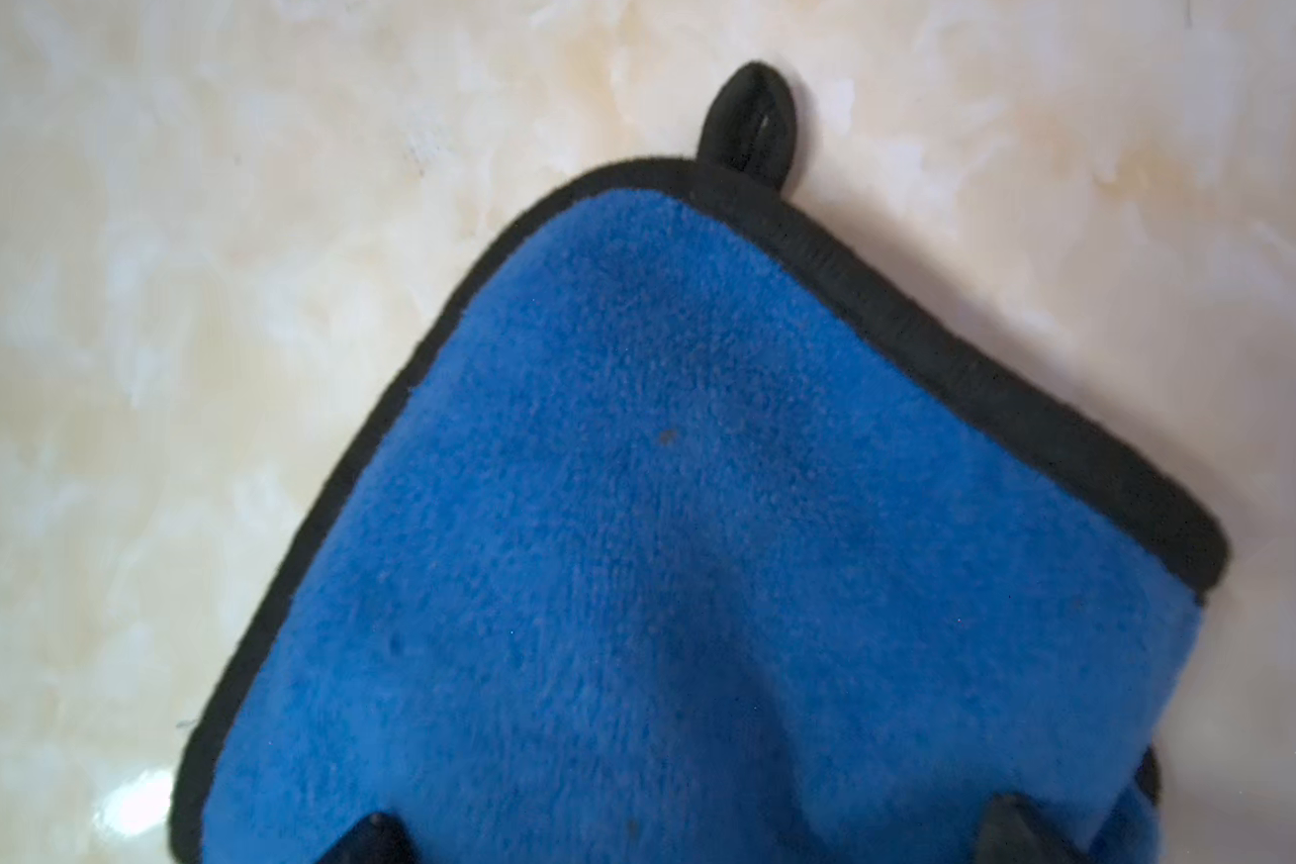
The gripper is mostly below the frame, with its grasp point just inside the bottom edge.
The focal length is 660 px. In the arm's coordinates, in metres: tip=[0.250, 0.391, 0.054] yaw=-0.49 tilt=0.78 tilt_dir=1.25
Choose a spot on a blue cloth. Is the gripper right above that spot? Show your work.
Blue cloth: at (685, 540)
Spot straight below the gripper: (688, 854)
Error right in the picture ~ 0.000 m
Error up in the picture ~ 0.042 m
Picture right, in the arm's axes = (cos(yaw), sin(yaw)) = (cos(-0.49), sin(-0.49)) = (0.882, -0.471)
Picture up, in the arm's axes = (-sin(yaw), cos(yaw)) = (0.471, 0.882)
Move = error right * picture right + error up * picture up = 0.000 * (0.882, -0.471) + 0.042 * (0.471, 0.882) = (0.020, 0.037) m
Goal = tip + move = (0.250, 0.391) + (0.020, 0.037) = (0.270, 0.428) m
Distance to move = sqrt(0.020**2 + 0.037**2) = 0.042 m
Lined up (within 0.02 m)? 0.042 >= 0.02, so no
